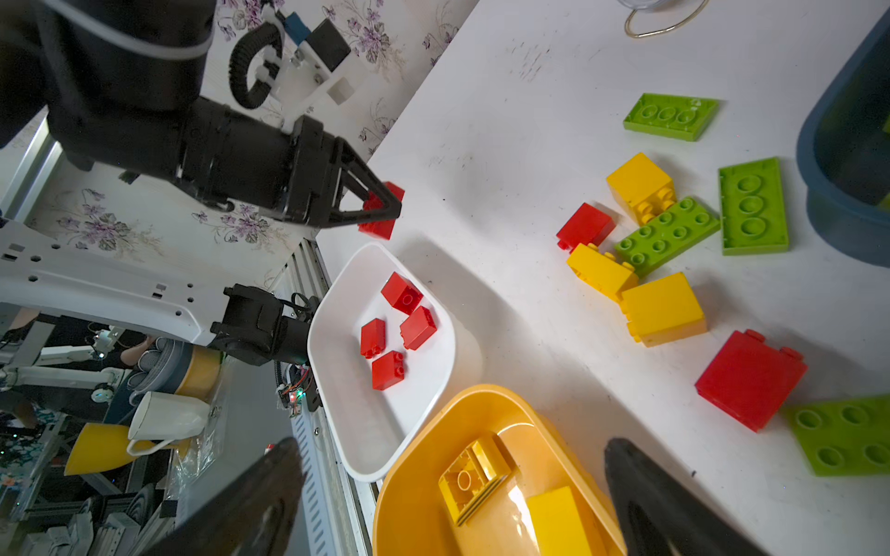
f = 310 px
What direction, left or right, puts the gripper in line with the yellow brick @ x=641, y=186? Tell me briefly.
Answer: Right, as far as I can tell.
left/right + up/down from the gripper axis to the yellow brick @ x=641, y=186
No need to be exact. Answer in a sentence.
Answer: Shift 152 millimeters right and 36 millimeters up.
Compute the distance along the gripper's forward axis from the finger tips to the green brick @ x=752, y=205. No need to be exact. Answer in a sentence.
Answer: That'd be 148 millimeters.
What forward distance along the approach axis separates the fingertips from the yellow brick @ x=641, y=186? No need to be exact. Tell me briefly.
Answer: Roughly 185 millimeters.
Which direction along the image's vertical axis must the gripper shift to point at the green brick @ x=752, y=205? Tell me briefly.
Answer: Up, in the camera frame.
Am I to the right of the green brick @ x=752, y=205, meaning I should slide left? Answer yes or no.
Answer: no
